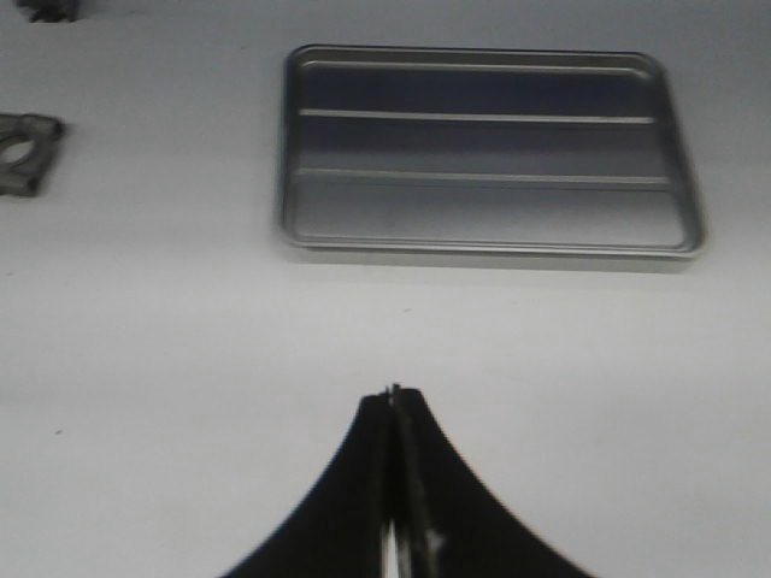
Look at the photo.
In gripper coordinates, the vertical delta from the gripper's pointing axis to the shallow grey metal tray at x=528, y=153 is 1.4 cm up.
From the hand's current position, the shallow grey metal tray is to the right.
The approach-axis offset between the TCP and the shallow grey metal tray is 26.2 cm.
